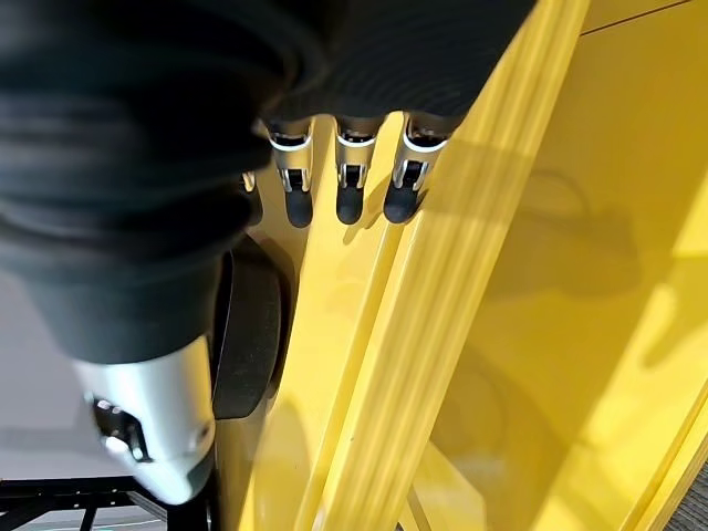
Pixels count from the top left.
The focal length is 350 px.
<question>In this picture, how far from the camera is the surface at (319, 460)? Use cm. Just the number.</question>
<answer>16</answer>
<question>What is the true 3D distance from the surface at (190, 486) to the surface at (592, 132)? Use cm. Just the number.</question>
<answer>41</answer>
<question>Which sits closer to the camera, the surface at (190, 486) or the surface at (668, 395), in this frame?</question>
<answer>surface at (190, 486)</answer>
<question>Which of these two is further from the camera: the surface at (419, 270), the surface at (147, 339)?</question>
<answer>surface at (419, 270)</answer>
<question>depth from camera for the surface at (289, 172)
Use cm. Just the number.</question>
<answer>13</answer>
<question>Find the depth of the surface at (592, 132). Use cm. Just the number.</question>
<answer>33</answer>
